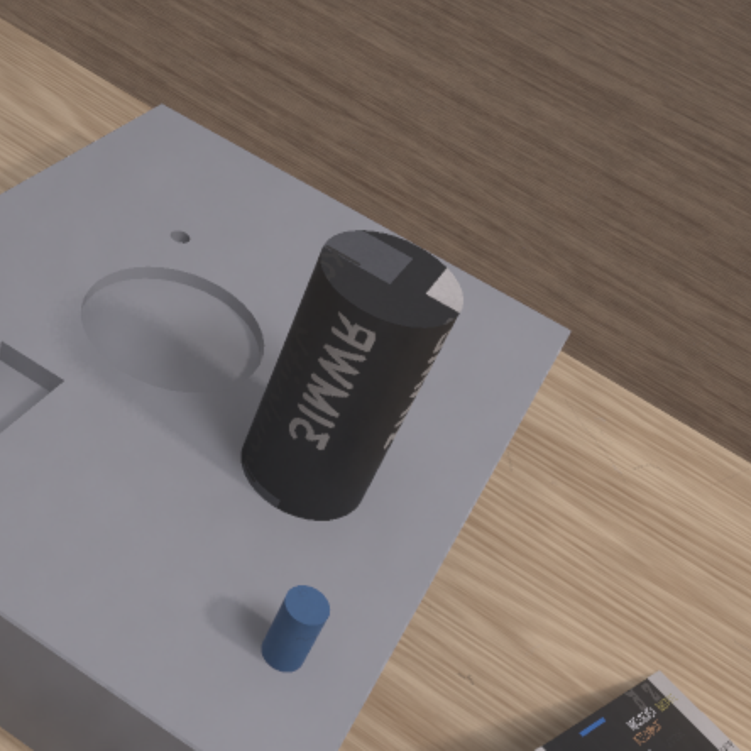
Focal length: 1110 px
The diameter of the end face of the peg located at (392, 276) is 3.0 cm.
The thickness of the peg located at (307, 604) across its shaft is 0.9 cm.
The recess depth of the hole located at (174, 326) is 0.4 cm.
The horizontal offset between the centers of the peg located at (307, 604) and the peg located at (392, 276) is 5.0 cm.
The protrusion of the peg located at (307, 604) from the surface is 1.5 cm.
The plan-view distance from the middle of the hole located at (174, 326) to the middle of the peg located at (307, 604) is 9.3 cm.
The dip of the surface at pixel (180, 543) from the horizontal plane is 0 degrees.
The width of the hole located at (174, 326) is 4.7 cm.
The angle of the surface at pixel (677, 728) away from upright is 68 degrees.
